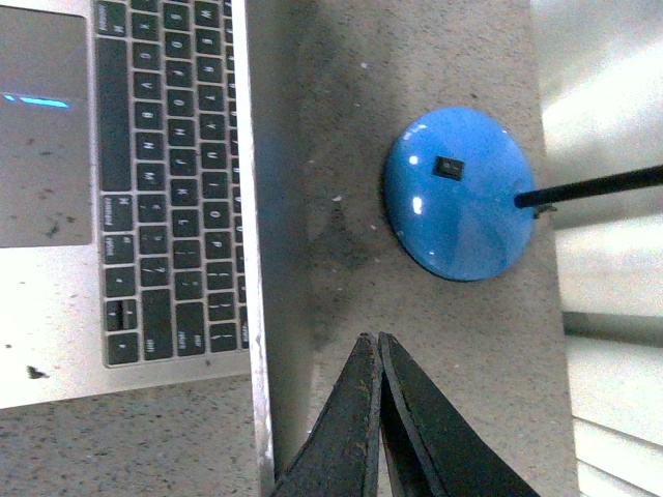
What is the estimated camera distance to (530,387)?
0.34m

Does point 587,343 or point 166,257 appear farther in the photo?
point 587,343

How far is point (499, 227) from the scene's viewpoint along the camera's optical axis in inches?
12.45

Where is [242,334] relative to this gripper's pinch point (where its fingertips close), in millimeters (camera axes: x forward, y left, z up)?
(157, 63, -28)

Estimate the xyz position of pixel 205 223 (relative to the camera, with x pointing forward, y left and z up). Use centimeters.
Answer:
(25.5, 7.8, 1.9)

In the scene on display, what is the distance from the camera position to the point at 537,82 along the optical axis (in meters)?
0.38

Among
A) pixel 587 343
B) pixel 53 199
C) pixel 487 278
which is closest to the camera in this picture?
pixel 53 199

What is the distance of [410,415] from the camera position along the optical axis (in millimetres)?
72

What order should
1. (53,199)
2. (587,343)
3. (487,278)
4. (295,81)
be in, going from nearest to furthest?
1. (53,199)
2. (295,81)
3. (487,278)
4. (587,343)

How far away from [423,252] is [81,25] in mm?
261

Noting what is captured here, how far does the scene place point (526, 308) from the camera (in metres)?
0.35

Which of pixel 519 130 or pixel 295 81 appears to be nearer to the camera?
pixel 295 81

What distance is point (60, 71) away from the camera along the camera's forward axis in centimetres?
23.6

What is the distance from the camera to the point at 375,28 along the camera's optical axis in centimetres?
32.1

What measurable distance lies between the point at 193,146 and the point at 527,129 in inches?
11.35

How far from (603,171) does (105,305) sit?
1.243ft

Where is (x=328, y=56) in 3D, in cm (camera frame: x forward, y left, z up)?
(30.4, 0.2, 14.6)

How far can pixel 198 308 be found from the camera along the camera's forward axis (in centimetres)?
24.9

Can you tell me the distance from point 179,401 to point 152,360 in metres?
0.03

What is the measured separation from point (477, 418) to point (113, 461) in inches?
10.00

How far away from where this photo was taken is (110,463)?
0.23 m

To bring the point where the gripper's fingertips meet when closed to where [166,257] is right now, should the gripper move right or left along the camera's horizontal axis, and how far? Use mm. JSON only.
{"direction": "left", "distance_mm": 107}

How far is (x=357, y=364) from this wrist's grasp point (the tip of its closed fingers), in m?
0.02

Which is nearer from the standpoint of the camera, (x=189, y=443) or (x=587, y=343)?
(x=189, y=443)

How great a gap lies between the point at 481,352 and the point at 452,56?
0.810ft

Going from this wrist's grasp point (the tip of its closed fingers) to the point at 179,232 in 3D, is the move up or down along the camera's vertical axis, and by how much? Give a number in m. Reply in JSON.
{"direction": "up", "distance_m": 0.035}

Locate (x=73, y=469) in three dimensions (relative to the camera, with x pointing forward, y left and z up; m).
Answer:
(0.226, 0.143, -0.120)
